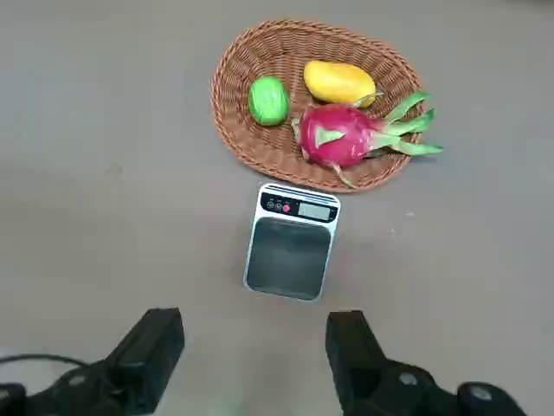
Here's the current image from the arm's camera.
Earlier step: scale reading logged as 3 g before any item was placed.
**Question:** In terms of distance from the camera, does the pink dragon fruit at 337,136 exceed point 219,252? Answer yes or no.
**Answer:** no

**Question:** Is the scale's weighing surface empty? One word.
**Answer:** Yes

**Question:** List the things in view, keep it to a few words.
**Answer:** basket, three fruit-like items, digital scale, black gripper parts, cable

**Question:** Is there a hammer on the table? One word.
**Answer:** No

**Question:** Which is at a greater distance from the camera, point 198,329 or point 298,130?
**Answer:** point 198,329

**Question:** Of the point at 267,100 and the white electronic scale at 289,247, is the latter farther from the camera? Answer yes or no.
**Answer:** yes

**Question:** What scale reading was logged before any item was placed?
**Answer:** The logged scale reading was 3 g.

